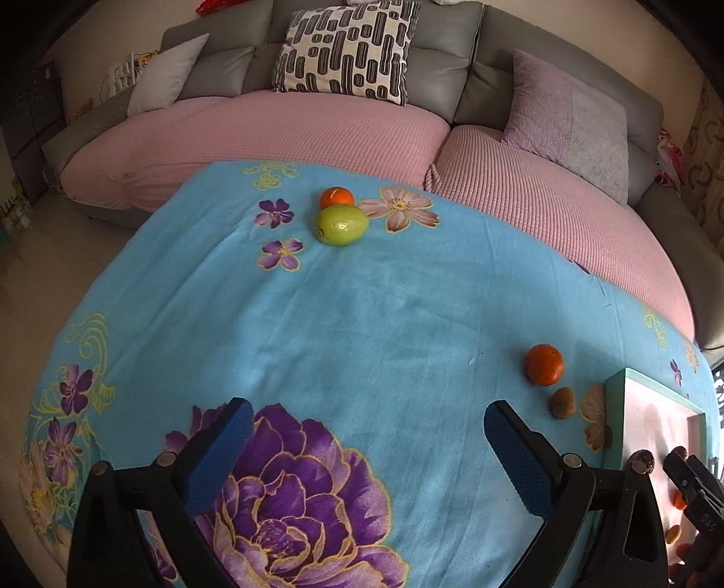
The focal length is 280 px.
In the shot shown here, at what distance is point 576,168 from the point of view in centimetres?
46.7

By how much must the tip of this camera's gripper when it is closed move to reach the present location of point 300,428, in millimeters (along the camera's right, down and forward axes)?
(-42, 35, 33)

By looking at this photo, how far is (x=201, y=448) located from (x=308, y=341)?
0.132 meters

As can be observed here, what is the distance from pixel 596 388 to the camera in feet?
0.657

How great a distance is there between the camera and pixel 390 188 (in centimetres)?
30.8

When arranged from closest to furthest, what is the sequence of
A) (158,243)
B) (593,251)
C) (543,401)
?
(543,401) < (158,243) < (593,251)

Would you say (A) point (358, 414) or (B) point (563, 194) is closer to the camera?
(A) point (358, 414)

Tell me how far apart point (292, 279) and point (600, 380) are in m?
0.317

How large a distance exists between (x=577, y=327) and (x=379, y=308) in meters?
0.215

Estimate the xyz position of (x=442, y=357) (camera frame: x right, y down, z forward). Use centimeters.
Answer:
(5.7, 2.9, 20.4)

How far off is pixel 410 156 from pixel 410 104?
424 mm

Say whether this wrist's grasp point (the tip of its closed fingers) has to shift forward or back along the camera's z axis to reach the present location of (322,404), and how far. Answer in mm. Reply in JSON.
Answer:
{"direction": "forward", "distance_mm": 45}

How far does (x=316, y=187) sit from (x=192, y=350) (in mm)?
225

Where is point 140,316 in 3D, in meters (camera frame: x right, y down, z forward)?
(-0.196, -0.002, 0.182)

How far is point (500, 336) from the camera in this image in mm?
220

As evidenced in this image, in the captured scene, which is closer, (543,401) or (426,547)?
(426,547)

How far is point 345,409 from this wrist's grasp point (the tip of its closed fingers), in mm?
53

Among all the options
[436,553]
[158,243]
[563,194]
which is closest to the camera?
[436,553]

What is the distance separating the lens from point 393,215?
0.283 meters

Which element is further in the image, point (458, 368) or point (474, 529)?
point (458, 368)

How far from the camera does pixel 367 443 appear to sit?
6.46 inches

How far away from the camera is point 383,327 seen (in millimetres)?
212

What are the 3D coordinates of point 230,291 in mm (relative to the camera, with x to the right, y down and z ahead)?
(-113, -23, 210)

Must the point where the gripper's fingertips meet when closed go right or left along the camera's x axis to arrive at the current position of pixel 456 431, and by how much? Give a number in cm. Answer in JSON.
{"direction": "right", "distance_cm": 6.2}

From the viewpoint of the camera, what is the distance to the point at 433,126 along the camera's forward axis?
0.572m

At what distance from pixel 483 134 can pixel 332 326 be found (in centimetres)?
69.4

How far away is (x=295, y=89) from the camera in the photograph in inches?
21.52
